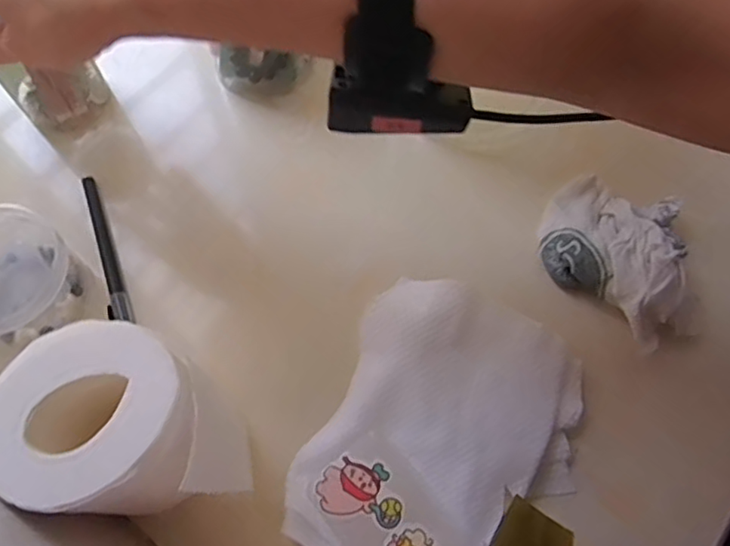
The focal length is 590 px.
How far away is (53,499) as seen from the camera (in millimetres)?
236

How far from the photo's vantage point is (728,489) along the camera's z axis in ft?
1.107

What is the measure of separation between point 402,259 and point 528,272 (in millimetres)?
86

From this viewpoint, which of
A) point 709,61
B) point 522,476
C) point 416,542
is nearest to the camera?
point 709,61

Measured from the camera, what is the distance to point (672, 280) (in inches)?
14.02

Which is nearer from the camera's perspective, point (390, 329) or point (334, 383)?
point (390, 329)

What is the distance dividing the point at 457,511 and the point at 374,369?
89 millimetres

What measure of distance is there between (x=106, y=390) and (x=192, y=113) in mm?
255

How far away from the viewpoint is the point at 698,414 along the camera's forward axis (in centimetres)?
35.6

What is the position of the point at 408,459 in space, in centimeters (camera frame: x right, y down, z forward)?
(2.4, 10.4, 32.7)

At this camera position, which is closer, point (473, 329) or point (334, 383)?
point (473, 329)

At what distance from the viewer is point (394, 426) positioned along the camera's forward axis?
0.332m

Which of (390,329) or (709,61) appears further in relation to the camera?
(390,329)

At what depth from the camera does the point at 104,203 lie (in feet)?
1.339

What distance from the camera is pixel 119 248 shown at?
39.5cm

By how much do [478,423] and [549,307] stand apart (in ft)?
0.344

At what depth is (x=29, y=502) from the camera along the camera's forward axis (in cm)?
23.6

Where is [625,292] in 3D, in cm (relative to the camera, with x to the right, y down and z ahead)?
(15.9, 1.2, 36.2)

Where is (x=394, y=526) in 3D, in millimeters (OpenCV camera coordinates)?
(15, 128, 297)

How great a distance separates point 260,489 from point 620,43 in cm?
28.7

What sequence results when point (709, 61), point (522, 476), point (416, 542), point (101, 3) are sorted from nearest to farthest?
point (709, 61) → point (101, 3) → point (416, 542) → point (522, 476)

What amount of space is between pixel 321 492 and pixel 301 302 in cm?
14.8

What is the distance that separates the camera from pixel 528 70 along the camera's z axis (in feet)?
0.759
